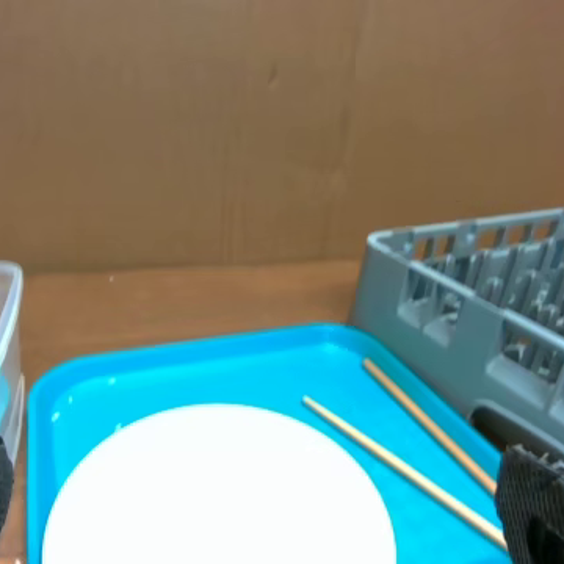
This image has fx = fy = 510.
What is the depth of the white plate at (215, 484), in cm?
30.1
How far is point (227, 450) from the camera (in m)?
0.35
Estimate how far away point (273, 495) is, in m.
0.32
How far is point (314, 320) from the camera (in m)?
0.54
